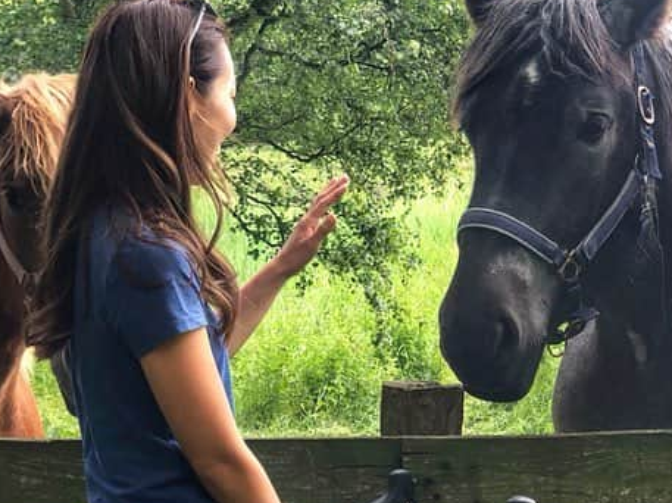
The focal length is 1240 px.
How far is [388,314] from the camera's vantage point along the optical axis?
7.56 m

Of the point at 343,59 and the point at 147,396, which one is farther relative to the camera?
the point at 343,59

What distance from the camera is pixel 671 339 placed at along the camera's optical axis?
3.10 meters

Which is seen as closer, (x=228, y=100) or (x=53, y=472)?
(x=228, y=100)

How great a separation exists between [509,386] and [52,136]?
5.00ft

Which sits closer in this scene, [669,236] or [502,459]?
[502,459]

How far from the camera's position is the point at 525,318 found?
9.17 feet

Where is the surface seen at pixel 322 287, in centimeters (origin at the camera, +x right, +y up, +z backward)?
(-13, -35, -1204)

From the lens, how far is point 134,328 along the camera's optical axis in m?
1.73

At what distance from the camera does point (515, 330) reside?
9.10ft

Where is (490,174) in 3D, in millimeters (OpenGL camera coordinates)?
(369, 184, -2951)

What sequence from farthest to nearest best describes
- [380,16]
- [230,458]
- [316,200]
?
[380,16] → [316,200] → [230,458]

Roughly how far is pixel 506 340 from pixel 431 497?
0.42m

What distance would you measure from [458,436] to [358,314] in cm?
769

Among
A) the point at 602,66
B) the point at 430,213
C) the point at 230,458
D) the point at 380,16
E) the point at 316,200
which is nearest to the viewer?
the point at 230,458

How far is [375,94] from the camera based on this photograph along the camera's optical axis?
7.15 meters

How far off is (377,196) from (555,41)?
4462mm

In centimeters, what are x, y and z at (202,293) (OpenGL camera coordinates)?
(-20, -6, -183)

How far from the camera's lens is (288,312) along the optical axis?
418 inches

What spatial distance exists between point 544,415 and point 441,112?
94.6 inches

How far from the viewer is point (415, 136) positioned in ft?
23.9

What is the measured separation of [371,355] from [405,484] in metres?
6.86

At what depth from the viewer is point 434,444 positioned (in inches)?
102
